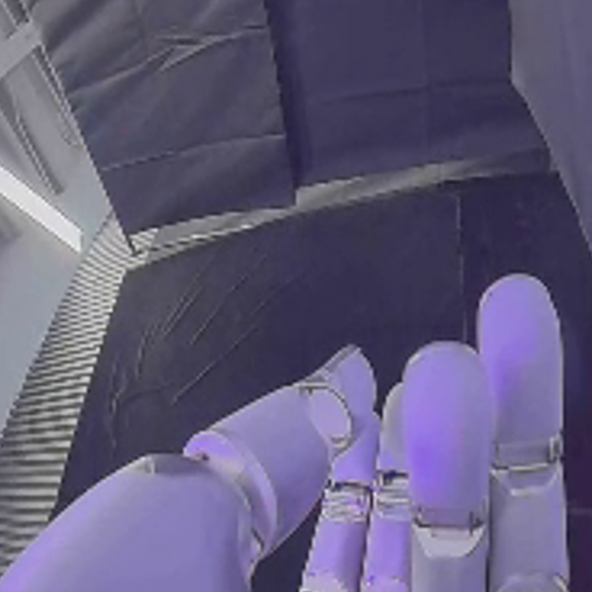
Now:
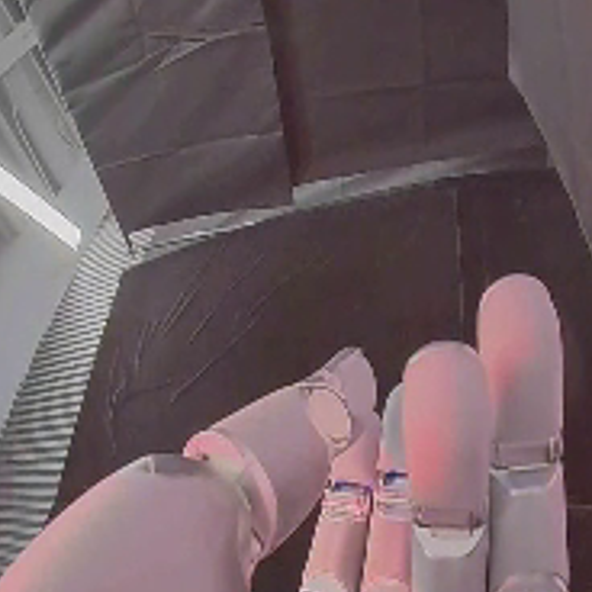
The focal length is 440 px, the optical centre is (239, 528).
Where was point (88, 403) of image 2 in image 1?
[89, 405]
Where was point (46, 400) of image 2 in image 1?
[47, 401]
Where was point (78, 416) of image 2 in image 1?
[79, 418]
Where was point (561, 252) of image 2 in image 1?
[563, 255]
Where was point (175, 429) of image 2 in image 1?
[175, 430]
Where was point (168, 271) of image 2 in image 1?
[171, 273]
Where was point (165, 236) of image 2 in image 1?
[167, 237]
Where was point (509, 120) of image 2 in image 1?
[512, 124]
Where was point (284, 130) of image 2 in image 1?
[287, 132]
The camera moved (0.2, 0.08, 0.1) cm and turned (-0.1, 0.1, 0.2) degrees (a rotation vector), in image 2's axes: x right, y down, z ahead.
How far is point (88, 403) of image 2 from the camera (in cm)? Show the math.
In image 1: (89, 405)
Lens distortion: too large to triangulate
Depth ≈ 128.2 cm
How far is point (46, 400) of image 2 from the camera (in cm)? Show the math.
In image 1: (47, 401)
Lens distortion: too large to triangulate
Depth ≈ 143.7 cm
